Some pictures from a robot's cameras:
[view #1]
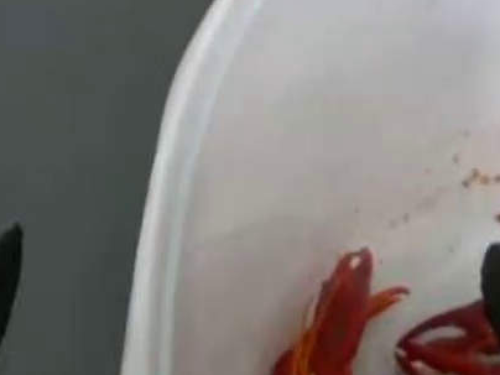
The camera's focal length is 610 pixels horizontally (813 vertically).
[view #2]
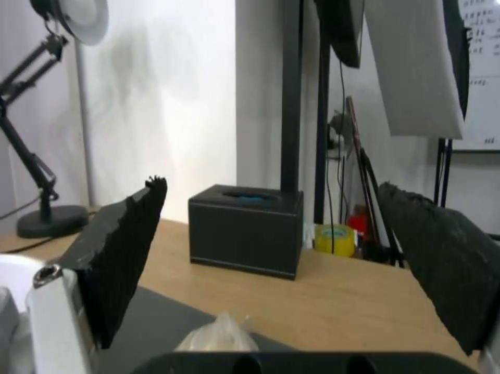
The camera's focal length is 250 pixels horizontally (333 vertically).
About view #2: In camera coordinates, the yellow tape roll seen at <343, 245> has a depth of 85.2 cm.
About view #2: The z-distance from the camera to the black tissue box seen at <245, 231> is 43.3 cm.
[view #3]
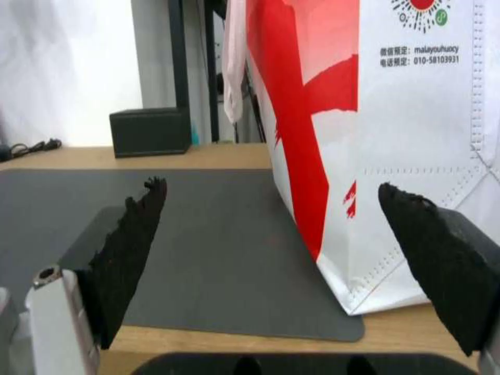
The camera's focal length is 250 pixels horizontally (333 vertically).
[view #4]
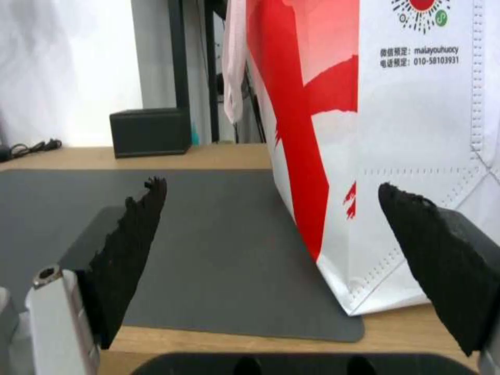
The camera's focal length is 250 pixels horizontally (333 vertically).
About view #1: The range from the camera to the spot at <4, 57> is 23.8 cm.
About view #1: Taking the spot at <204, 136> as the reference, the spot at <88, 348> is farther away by 7.9 cm.
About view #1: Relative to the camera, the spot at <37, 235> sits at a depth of 20.0 cm.
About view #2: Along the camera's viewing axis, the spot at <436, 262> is 8.9 cm out.
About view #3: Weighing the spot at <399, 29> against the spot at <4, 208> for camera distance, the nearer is the spot at <399, 29>.
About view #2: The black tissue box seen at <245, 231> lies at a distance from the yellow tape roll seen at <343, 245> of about 53.6 cm.
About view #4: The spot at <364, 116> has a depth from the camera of 19.7 cm.
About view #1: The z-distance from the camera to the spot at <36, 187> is 20.9 cm.
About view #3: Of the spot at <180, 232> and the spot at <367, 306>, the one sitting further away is the spot at <180, 232>.
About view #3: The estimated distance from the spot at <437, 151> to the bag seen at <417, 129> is 2.3 cm.
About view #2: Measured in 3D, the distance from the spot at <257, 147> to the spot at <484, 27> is 219.8 cm.
